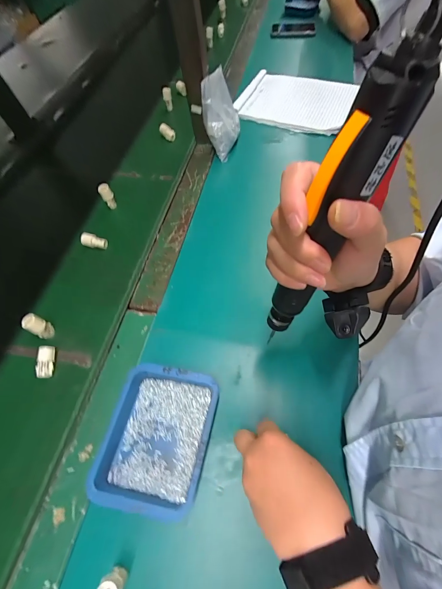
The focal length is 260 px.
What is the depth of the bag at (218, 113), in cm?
54.7
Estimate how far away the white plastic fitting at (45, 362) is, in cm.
36.6
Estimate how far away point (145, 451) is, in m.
0.293
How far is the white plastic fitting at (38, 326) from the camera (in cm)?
38.3
